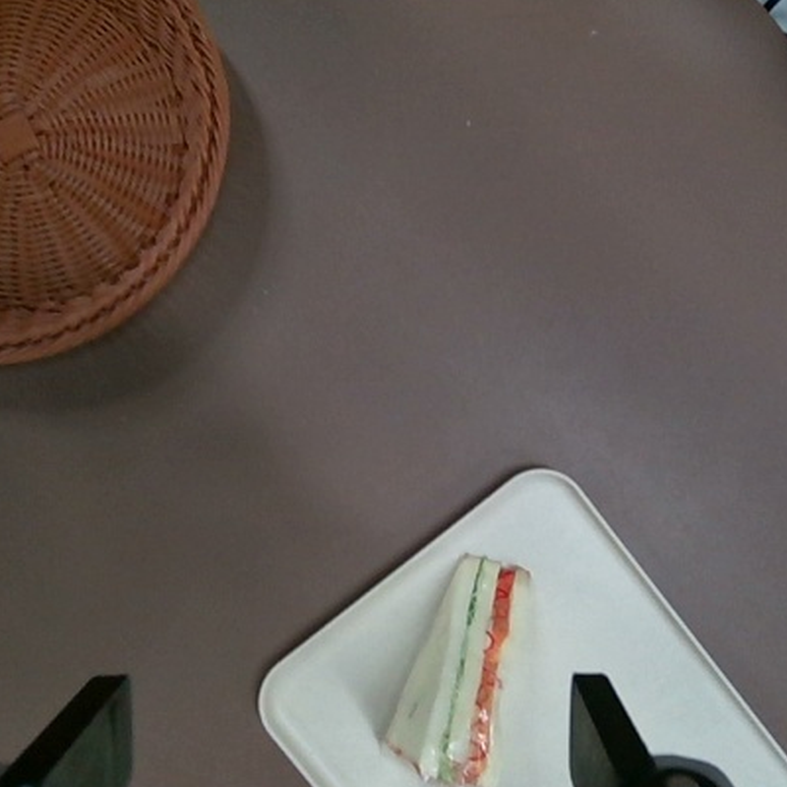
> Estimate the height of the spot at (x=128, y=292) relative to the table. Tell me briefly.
Measured up from the table, the spot at (x=128, y=292) is at 2.3 inches.
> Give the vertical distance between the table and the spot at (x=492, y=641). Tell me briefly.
The spot at (x=492, y=641) is 1.1 inches above the table.
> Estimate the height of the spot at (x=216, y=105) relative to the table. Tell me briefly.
Measured up from the table, the spot at (x=216, y=105) is at 2.1 inches.
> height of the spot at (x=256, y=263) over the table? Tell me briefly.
The spot at (x=256, y=263) is 0.0 inches above the table.
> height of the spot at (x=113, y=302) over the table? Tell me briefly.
Relative to the table, the height of the spot at (x=113, y=302) is 2.3 inches.
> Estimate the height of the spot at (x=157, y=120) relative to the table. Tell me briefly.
Relative to the table, the height of the spot at (x=157, y=120) is 1.0 inches.
